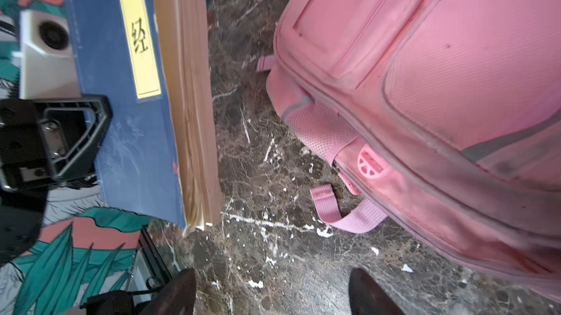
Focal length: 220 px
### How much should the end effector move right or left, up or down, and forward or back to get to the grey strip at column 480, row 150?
5.0 inches right; 1.3 inches up; 2.1 inches forward

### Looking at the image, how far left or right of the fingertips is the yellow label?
3.2 inches left

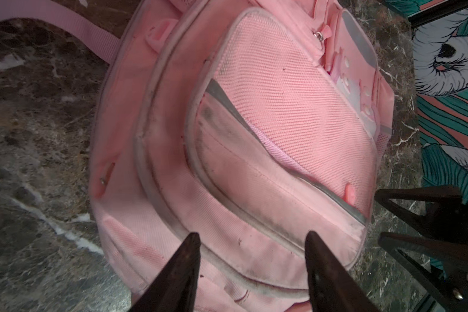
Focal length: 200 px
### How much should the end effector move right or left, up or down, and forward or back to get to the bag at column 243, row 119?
0.1 inches left; 1.2 inches up; 2.5 inches forward

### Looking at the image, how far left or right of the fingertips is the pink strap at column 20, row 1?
6.9 inches left

